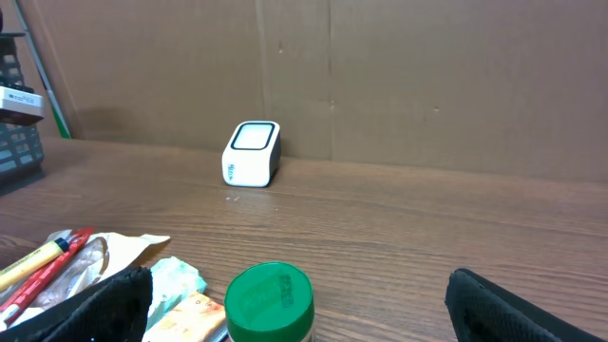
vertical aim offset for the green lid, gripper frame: 4.3 in down.
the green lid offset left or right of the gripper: 0.9 in to the left.
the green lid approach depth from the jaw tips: 3.5 in.
